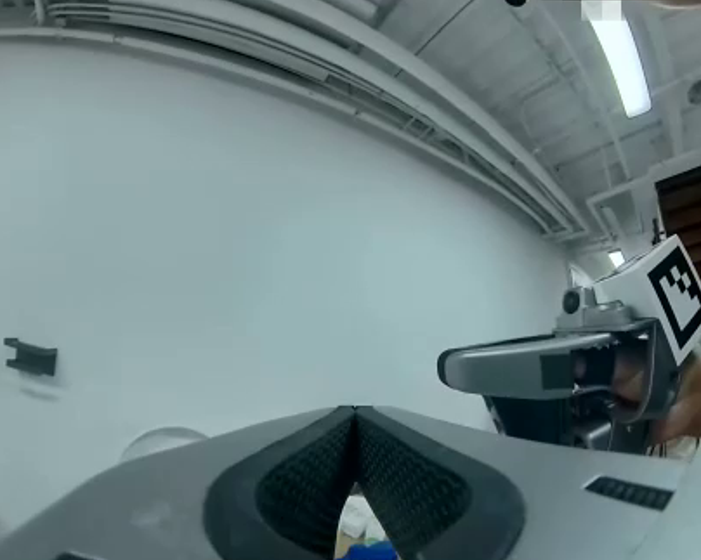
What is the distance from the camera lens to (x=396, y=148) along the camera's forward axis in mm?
1558

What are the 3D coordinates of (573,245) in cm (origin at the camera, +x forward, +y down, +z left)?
(310.7, -49.8, -322.0)

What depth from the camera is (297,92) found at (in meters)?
1.165

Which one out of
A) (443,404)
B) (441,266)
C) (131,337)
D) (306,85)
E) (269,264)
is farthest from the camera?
(441,266)

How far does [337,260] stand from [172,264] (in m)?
0.671

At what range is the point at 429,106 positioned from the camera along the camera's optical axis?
1254 mm

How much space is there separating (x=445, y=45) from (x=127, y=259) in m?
1.942

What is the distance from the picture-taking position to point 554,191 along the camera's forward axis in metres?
1.837

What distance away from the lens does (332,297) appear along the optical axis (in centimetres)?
112.5

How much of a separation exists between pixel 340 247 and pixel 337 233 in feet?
0.225

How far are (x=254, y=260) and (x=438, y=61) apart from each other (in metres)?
1.628

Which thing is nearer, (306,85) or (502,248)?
(306,85)

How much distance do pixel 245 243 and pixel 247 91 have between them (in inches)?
32.76

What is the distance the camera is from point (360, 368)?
3.684 ft

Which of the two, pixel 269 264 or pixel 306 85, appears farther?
pixel 306 85

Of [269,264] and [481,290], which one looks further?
[481,290]

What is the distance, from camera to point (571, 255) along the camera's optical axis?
312.7 cm

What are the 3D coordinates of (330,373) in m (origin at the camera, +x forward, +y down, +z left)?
(1.050, 0.390, 0.082)

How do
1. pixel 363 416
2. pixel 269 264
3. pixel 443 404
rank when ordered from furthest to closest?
pixel 443 404, pixel 269 264, pixel 363 416

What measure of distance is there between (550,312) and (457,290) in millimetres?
1652

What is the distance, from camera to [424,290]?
4.651 ft

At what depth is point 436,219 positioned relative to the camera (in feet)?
5.257

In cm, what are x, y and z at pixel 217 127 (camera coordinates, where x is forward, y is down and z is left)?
(99.6, -68.3, 59.1)
